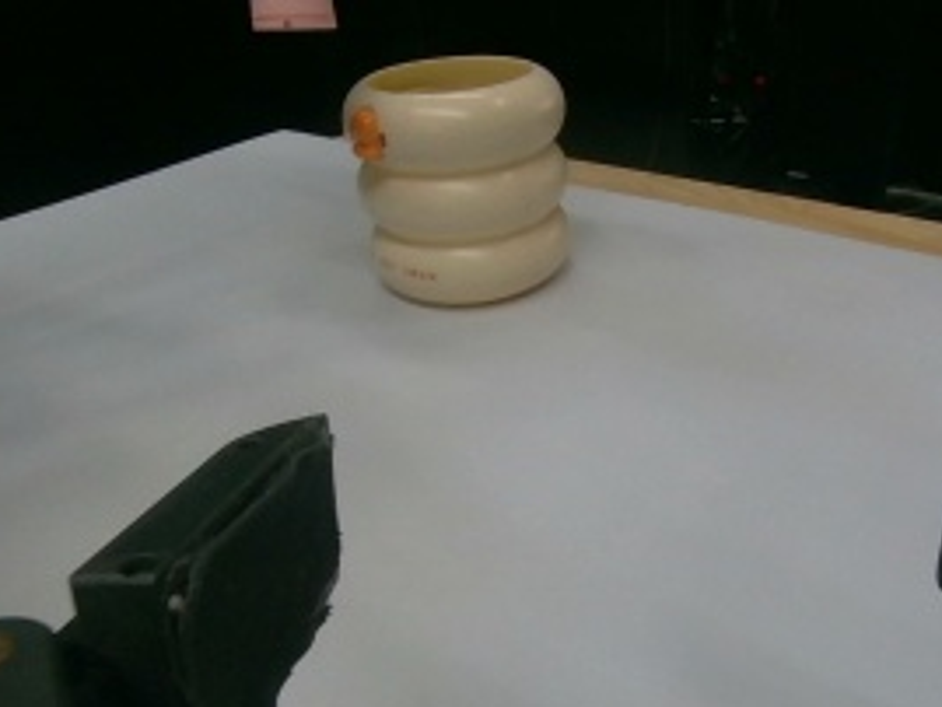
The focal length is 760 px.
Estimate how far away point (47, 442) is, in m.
0.301
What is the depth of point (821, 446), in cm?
27.3
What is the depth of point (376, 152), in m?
0.330
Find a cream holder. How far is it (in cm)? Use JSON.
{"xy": [453, 120], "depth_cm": 31.9}
